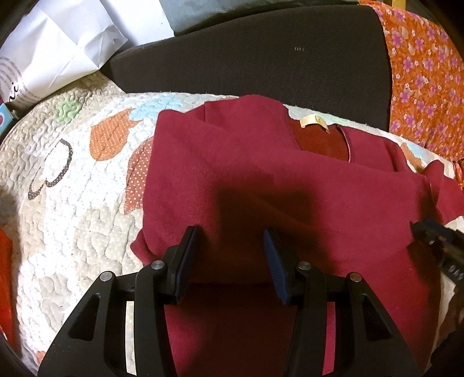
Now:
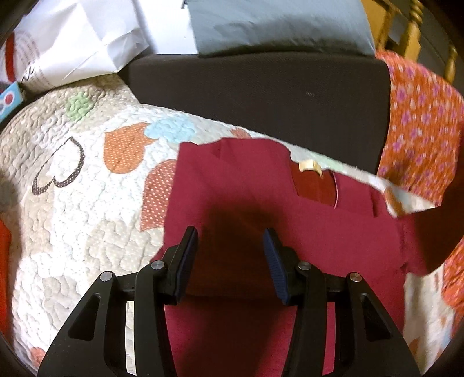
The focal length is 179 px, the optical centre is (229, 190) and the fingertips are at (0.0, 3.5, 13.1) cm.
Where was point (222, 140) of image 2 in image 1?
[206, 104]
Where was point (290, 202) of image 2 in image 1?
[295, 160]
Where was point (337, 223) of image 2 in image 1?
[353, 181]
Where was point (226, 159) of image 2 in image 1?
[213, 123]
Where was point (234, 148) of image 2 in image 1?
[221, 110]
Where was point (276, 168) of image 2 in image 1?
[274, 126]
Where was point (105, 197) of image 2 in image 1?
[90, 186]
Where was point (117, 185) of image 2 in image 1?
[102, 172]
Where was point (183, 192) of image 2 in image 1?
[165, 165]
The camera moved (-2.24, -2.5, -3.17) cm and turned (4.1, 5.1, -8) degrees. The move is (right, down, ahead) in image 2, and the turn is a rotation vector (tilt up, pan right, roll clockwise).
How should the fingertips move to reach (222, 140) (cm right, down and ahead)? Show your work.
Same point in image 1: (206, 104)
Lens distortion: too large to triangulate
Depth by eye ≈ 22.8 cm
Right of the camera ≈ -1.0 cm
Down from the camera ≈ -6.5 cm
From the fingertips = (right, down, depth) - fingertips = (-1.0, -6.5, 22.8) - (0.0, 3.5, 13.1) = (-1.0, -10.0, 9.7) cm
Between the fingers? no
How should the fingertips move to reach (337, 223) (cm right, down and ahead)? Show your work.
Same point in image 1: (353, 181)
Lens distortion: too large to triangulate
Depth by eye ≈ 19.2 cm
Right of the camera ≈ 13.4 cm
Down from the camera ≈ 4.1 cm
From the fingertips = (right, down, depth) - fingertips = (13.4, 4.1, 19.2) - (0.0, 3.5, 13.1) = (13.4, 0.6, 6.1) cm
Between the fingers? no
